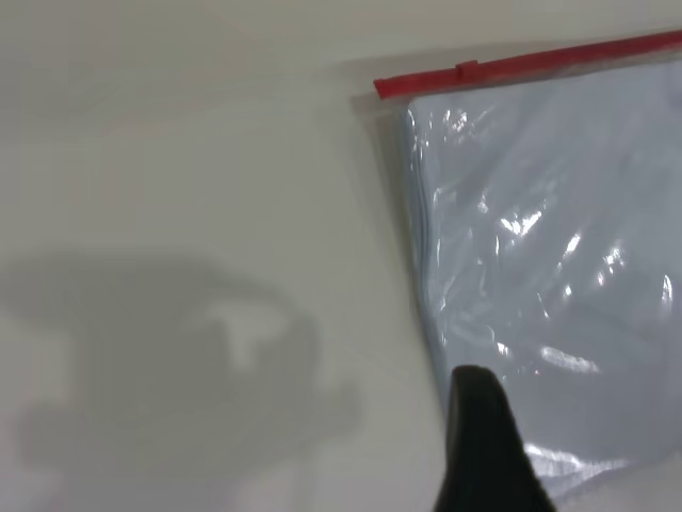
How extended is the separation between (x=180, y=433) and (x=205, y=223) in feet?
0.330

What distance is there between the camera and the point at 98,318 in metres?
0.303

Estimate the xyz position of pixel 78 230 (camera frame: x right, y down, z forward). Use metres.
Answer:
(-0.125, -0.015, 0.305)

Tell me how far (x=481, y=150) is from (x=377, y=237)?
0.236 ft

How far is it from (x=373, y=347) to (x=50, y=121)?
19.0 cm

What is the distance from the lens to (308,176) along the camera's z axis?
338mm

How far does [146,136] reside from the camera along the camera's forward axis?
12.52 inches

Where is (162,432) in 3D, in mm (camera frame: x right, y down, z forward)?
(-86, 78, 305)

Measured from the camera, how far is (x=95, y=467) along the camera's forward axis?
0.294 metres

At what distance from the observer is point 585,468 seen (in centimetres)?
36.1

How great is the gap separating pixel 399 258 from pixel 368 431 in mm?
91

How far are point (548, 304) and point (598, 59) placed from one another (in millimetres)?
156

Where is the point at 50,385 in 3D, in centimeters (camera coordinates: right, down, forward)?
(-13.3, 5.5, 29.5)

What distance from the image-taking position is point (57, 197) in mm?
304

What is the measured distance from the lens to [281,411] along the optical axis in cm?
32.2

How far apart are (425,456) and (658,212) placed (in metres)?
0.196

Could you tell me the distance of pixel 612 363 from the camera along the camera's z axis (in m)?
0.369

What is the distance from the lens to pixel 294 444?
32.1cm
